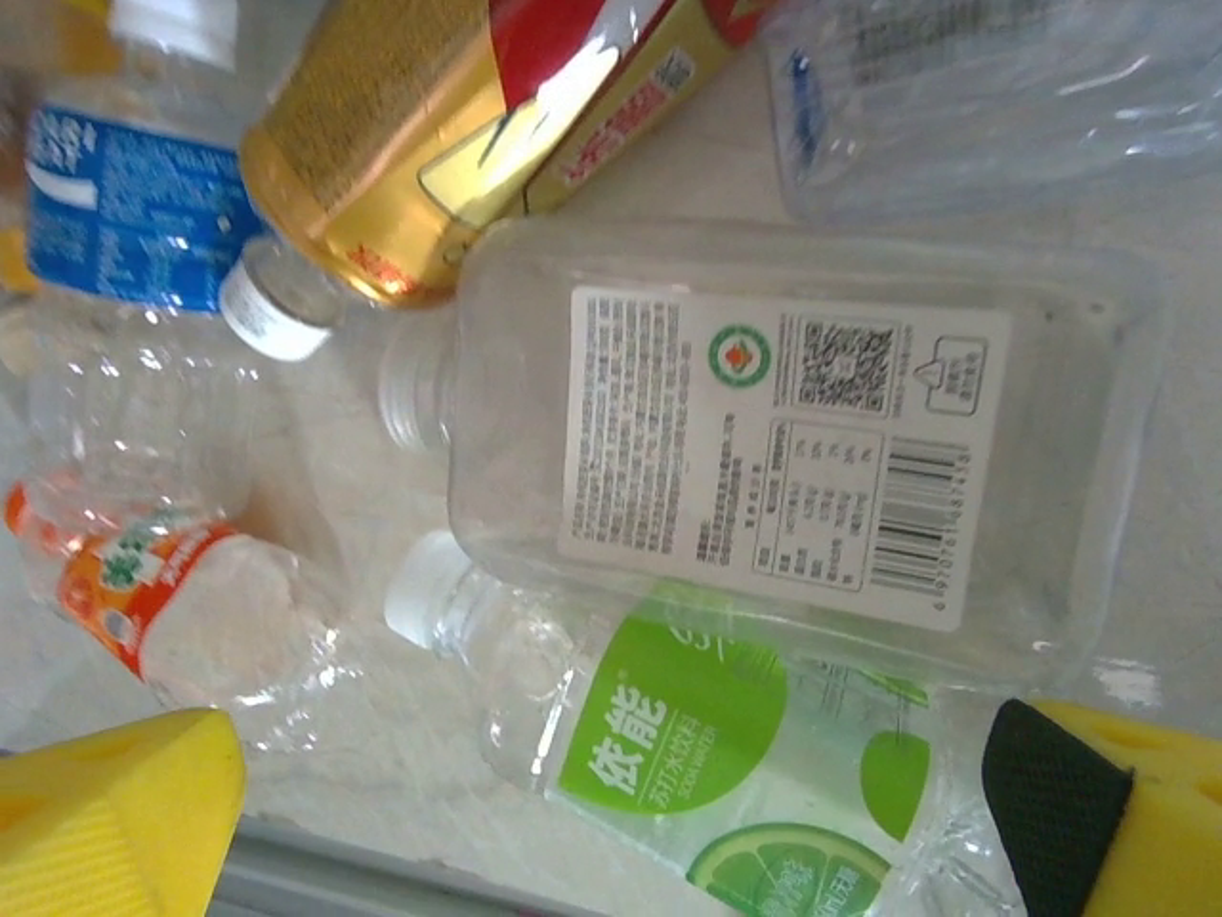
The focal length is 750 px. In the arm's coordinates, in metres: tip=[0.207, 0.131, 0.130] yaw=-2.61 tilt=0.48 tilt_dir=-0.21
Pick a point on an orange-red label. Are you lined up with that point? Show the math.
Orange-red label: pixel (125, 577)
Where the gripper would land: (730, 585)
Error right in the picture ≈ -0.190 m
Error up in the picture ≈ -0.018 m
Picture right, in the arm's axes = (cos(yaw), sin(yaw)) = (cos(-2.61), sin(-2.61)) = (-0.862, -0.507)
Picture up, in the arm's axes = (-sin(yaw), cos(yaw)) = (0.507, -0.862)
Move = error right · picture right + error up · picture up = -0.190 · (-0.862, -0.507) + (-0.018) · (0.507, -0.862) = (0.155, 0.112) m
Target = tip + move = (0.207, 0.131) + (0.155, 0.112) = (0.362, 0.243) m
Length of the move = √(0.155² + 0.112²) = 0.191 m
Lined up (within 0.02 m)? 0.191 ≥ 0.02, so no
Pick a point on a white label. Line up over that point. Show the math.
White label: pixel (770, 447)
Where the gripper would land: (730, 585)
Error right in the picture ≈ 0.008 m
Error up in the picture ≈ 0.029 m
Picture right, in the arm's axes = (cos(yaw), sin(yaw)) = (cos(-2.61), sin(-2.61)) = (-0.862, -0.507)
Picture up, in the arm's axes = (-sin(yaw), cos(yaw)) = (0.507, -0.862)
Move = error right · picture right + error up · picture up = 0.008 · (-0.862, -0.507) + 0.029 · (0.507, -0.862) = (0.008, -0.029) m
Target = tip + move = (0.207, 0.131) + (0.008, -0.029) = (0.215, 0.102) m
Length of the move = √(0.008² + (-0.029)²) = 0.030 m
Already lined up (within 0.02 m)? 0.030 ≥ 0.02, so no
